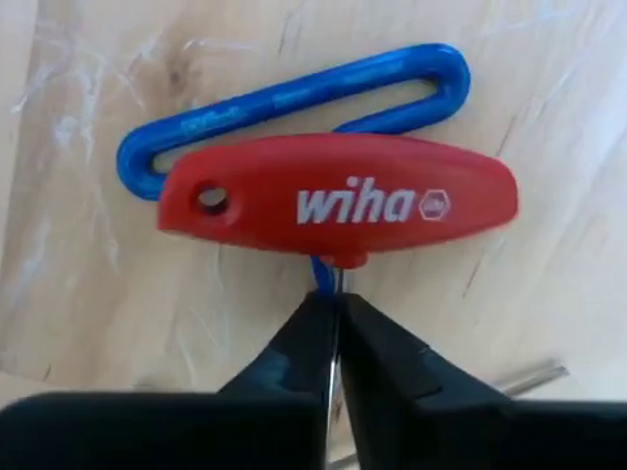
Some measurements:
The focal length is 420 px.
Check if the spot at pixel x=55, y=122 is closer to camera than the spot at pixel x=606, y=265. (Y/N)
Y
does the spot at pixel x=271, y=336 sit further than 200 mm away from the lens
(Y/N)
N
How far does the spot at pixel x=302, y=261 lie from the point of view of this shot?
roughly 106 mm
How far is the spot at pixel x=11, y=289 to the spot at pixel x=101, y=84?
roughly 55 mm
What's the depth to the spot at pixel x=376, y=93?
roughly 97 mm
If I'm looking through this camera, how far away is the spot at pixel x=11, y=289?
roughly 98 mm
Can you tell how far the spot at pixel x=101, y=84 is from the camera?
roughly 89 mm
what is distance between the spot at pixel x=376, y=93 and the spot at pixel x=302, y=261
roughly 43 mm
